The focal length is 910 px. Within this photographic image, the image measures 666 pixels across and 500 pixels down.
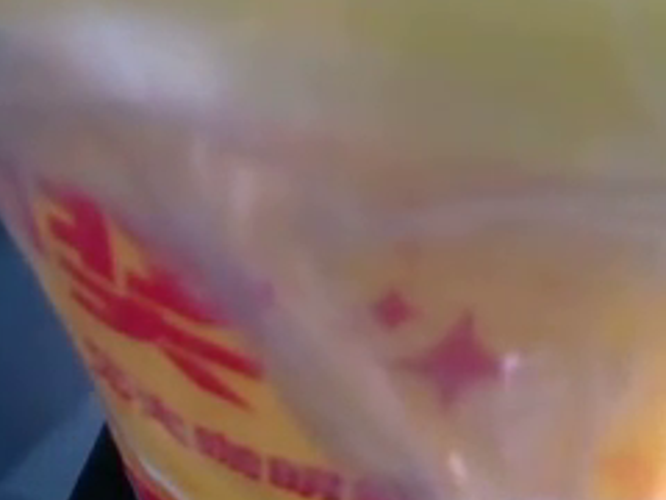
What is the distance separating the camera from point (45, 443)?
28.8 centimetres

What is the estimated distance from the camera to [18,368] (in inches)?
12.06

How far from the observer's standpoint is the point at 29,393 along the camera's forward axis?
0.983 ft

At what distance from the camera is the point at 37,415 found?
0.29 m
